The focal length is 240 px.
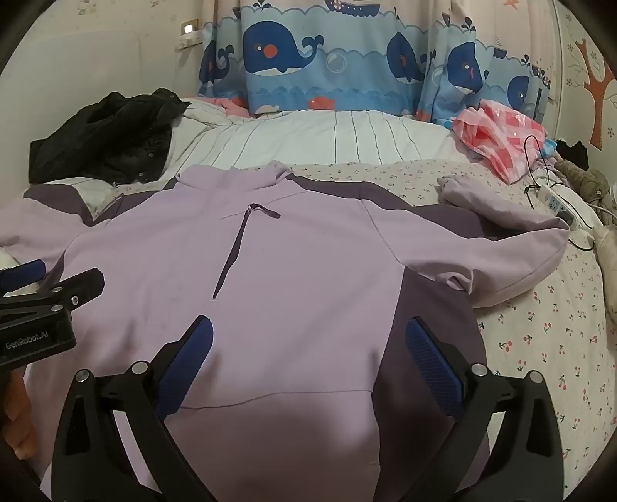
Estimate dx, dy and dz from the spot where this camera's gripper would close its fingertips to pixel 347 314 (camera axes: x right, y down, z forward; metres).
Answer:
(0.028, 0.010, 0.040)

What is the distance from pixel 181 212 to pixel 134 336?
0.627 feet

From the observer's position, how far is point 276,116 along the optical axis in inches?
28.72

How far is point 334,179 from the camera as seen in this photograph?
432mm

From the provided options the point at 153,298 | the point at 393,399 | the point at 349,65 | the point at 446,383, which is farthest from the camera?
the point at 349,65

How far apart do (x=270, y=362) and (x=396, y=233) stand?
0.580ft

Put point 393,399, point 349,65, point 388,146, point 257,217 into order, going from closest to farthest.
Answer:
1. point 393,399
2. point 257,217
3. point 388,146
4. point 349,65

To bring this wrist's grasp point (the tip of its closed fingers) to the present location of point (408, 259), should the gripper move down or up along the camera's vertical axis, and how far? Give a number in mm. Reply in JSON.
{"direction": "up", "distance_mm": 29}

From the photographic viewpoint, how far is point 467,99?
1.915 feet

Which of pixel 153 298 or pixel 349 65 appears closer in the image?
pixel 153 298

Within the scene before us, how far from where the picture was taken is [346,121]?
0.627 meters

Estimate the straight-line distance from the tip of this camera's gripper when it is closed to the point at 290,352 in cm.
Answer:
3.8

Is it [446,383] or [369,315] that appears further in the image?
[369,315]

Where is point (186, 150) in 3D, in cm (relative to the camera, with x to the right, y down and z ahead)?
(-34.8, -29.2, 57.8)

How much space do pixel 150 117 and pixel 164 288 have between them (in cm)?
54.9

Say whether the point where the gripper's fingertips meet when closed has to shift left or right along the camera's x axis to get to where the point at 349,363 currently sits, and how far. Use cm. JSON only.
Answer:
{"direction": "right", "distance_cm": 2.5}

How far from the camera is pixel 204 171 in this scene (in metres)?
0.364

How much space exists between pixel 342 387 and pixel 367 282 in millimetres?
92

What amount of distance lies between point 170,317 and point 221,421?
0.114m

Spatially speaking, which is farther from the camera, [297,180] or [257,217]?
[297,180]

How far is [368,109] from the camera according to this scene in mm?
758

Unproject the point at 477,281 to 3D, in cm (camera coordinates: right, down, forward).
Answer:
(14.7, 2.6, 16.7)

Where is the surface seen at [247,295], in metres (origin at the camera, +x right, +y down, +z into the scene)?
(-0.052, 0.038, 0.198)

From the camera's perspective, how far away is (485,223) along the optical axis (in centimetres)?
26.0

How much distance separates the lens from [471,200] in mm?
283

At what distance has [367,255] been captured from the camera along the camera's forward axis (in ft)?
0.713
